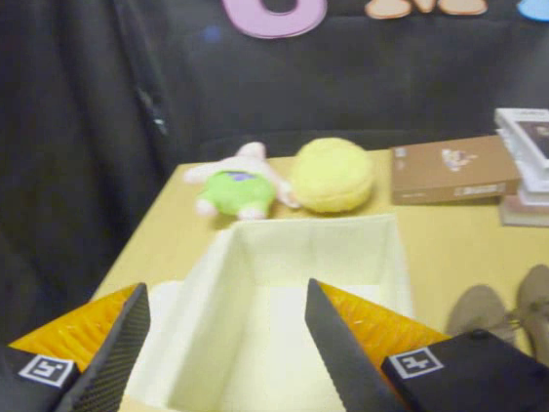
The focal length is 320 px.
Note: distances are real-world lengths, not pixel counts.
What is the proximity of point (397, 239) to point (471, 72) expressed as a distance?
73.7 cm

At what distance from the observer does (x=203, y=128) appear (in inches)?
40.17

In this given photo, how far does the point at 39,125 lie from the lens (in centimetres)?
55.8

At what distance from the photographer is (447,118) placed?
836 millimetres

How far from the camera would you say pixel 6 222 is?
494 millimetres

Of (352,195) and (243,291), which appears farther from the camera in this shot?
(352,195)

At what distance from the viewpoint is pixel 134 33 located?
749mm

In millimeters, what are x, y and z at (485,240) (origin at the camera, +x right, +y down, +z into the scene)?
(375, 84, 477)

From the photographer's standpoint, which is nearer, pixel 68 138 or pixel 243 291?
pixel 243 291

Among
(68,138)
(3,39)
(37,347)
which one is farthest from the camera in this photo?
(68,138)

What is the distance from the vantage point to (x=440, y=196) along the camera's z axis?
1.827ft

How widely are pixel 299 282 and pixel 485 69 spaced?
835 mm

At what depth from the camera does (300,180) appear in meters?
0.598

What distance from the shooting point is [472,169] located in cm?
54.6

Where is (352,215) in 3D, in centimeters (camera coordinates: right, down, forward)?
(14.9, 2.3, 60.1)

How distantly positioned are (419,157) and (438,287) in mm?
343

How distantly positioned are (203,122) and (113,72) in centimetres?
36.5

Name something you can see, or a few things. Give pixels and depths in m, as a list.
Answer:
- yellow round plush [333, 174]: 0.568 m
- cream storage box [379, 255]: 0.401 m
- flat brown box [452, 170]: 0.566 m
- yellow table [477, 250]: 0.464 m
